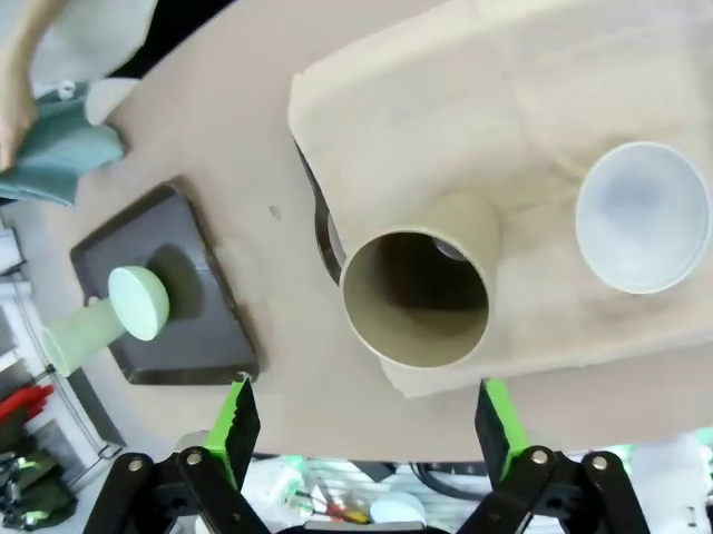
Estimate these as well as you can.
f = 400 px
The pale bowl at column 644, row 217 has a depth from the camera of 272 mm.
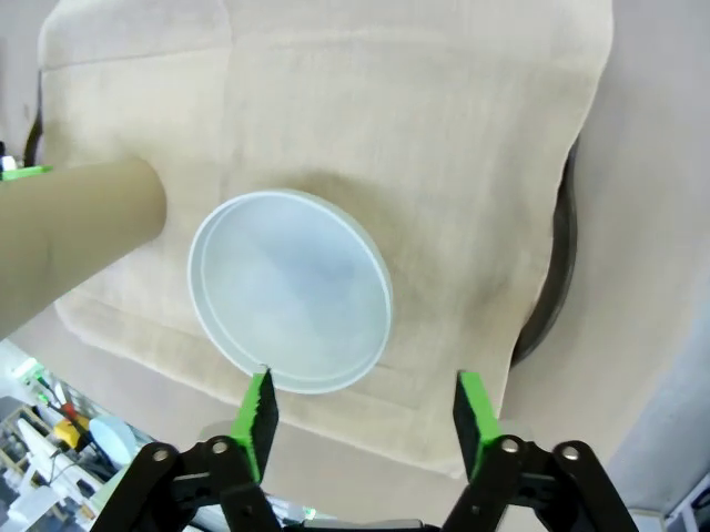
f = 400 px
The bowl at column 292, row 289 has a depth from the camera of 246 mm.
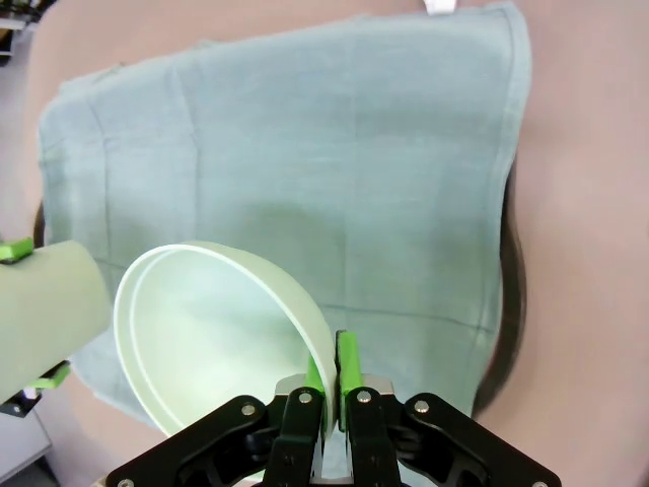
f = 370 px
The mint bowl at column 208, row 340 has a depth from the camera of 176 mm.
